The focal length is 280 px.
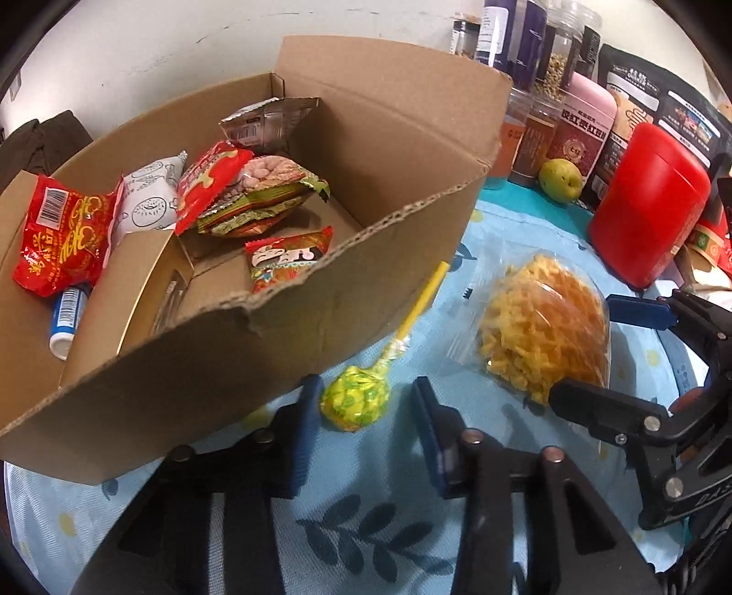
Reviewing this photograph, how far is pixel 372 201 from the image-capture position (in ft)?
0.500

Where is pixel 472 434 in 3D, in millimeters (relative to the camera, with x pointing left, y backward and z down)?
(-34, -78, 39)

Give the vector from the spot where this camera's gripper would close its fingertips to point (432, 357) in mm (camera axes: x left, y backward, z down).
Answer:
(-34, -4, -11)

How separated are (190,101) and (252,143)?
0.100 metres

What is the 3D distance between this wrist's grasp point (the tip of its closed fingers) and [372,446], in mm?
31

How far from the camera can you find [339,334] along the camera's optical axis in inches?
3.80

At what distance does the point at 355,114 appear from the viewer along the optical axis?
12.6cm

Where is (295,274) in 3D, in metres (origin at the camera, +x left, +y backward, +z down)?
(0.031, -0.121, -0.016)

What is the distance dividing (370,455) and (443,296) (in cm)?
9.5

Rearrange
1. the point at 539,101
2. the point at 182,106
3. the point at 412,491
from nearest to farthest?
the point at 412,491 < the point at 182,106 < the point at 539,101

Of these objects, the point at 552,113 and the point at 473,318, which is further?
the point at 552,113

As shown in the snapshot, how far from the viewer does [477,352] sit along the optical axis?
13.7 centimetres

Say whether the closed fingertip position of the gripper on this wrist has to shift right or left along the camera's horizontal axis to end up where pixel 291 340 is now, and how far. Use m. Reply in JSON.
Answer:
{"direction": "left", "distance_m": 0.020}

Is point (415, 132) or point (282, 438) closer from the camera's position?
point (282, 438)

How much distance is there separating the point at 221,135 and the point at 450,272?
0.758 feet

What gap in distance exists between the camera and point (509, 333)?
121 mm

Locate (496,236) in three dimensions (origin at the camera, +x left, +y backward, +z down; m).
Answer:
(-0.101, -0.193, -0.056)

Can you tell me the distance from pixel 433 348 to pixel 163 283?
14.5 centimetres

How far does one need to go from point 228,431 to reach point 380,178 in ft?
0.474

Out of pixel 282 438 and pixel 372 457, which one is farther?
pixel 372 457

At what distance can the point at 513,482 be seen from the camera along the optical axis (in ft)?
0.205

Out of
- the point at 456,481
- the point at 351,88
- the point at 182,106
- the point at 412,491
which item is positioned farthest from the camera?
the point at 182,106

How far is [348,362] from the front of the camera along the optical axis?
131 millimetres

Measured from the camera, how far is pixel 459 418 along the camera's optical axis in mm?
89

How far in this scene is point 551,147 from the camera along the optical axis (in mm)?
239

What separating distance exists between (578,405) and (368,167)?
15.1 centimetres

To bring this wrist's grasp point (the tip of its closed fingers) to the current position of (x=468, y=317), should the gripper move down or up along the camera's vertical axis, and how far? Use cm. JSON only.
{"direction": "up", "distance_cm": 3.0}
